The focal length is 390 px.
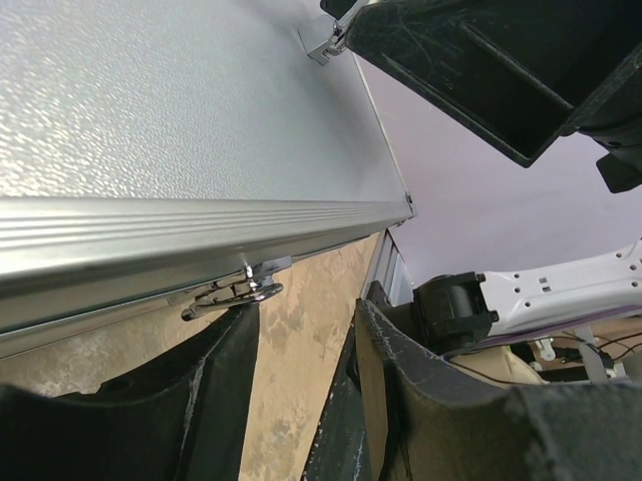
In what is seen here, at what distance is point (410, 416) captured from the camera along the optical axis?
0.195ft

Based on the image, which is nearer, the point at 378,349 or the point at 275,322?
the point at 378,349

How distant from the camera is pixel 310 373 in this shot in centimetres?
37.3

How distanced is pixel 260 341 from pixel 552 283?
325 mm

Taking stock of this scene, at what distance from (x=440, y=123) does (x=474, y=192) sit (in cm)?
14.0

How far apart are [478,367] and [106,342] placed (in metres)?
0.76

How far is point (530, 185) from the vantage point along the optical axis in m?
0.68

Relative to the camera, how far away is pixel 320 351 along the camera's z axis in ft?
1.33

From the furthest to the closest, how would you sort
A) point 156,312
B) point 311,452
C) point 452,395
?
point 311,452 → point 156,312 → point 452,395

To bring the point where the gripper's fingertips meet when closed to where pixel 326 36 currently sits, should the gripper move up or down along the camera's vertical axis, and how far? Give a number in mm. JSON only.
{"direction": "up", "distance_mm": 112}

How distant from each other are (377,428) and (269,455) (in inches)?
9.13

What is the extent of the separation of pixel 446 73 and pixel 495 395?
110 mm

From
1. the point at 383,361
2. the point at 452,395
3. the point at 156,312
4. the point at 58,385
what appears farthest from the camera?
the point at 156,312

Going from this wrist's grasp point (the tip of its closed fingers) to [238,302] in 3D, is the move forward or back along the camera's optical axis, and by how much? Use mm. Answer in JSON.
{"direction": "back", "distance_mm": 18}

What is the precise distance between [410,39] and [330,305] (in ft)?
1.19

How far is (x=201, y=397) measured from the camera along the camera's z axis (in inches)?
3.02

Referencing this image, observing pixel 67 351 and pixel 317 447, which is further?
pixel 317 447

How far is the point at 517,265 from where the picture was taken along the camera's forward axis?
745 millimetres

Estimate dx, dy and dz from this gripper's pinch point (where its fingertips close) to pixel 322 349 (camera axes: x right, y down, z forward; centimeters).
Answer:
(0.3, 8.6, 26.0)

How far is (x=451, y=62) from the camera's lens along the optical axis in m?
0.13

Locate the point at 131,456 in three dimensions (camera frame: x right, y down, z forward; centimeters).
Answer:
(-2.7, 3.0, 5.4)

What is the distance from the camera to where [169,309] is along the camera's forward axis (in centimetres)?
25.2

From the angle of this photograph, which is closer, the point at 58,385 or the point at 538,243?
the point at 58,385

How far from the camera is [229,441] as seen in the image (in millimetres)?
100

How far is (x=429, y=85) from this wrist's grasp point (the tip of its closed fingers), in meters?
0.09

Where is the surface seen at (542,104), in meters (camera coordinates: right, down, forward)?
(0.076, -0.049, 0.138)

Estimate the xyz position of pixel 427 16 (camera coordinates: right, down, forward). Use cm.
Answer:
(3.2, -7.2, 12.2)
